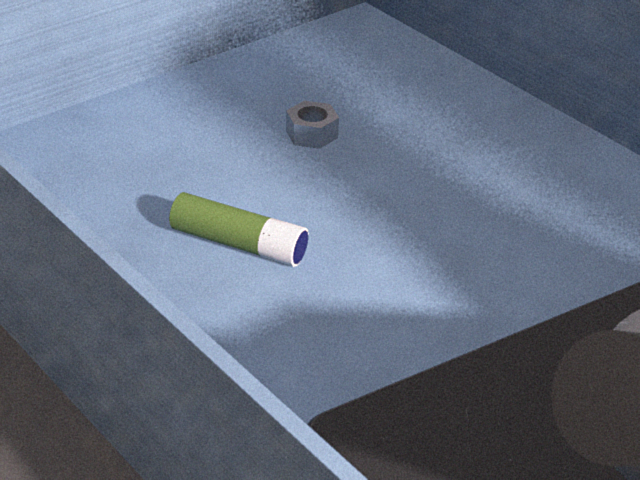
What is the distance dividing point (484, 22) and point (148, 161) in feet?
0.546

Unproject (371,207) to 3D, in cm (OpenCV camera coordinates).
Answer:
(2.0, -1.2, 48.1)

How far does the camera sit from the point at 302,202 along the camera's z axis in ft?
1.582

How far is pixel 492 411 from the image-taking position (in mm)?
383

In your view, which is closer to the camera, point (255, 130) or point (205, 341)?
point (205, 341)

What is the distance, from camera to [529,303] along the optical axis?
0.438m

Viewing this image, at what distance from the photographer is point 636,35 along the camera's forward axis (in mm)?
494

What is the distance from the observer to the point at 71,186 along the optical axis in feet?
1.594

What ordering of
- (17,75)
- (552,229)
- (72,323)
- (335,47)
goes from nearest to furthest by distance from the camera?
(72,323), (552,229), (17,75), (335,47)

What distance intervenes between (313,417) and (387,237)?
0.105 m

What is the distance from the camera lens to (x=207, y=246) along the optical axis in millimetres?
458

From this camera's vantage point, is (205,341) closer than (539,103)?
Yes

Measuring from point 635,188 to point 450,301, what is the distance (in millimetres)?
108

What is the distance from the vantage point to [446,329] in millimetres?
426

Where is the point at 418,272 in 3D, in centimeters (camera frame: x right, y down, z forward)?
(3.5, 1.2, 45.0)

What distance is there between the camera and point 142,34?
0.539 m

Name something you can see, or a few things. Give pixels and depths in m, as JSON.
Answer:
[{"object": "battery", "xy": [239, 228], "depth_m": 0.448}]

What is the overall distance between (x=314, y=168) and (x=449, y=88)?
0.089 metres
